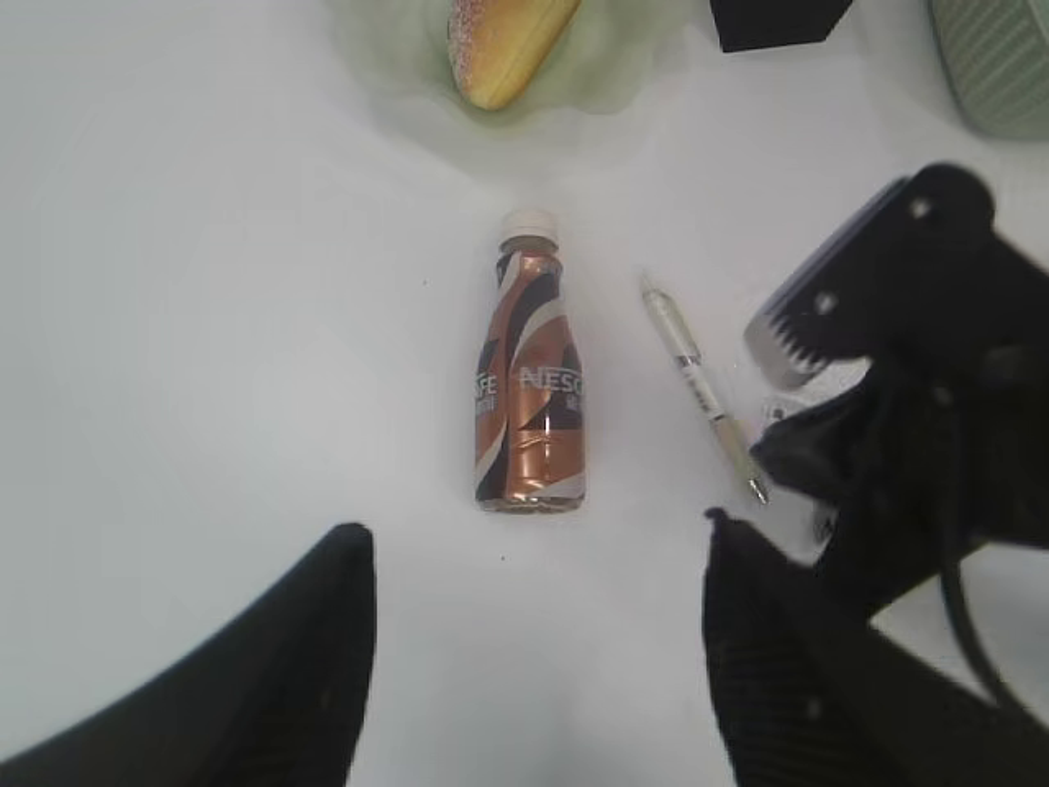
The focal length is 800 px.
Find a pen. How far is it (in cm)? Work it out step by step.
Location: (667, 320)
Edge pixels: (644, 277), (767, 503)
Size in the image = √((767 - 644)² + (503 - 277)²) = 257 px
Actual size ≈ 14.8 cm
Depth = focal length · actual size / size in the image = 800 · 14.8 / 257 = 46.1 cm
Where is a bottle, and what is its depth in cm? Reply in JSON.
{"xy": [530, 468], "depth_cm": 39.4}
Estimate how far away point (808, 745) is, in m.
0.081
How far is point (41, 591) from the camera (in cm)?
41.4
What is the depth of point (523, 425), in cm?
39.9
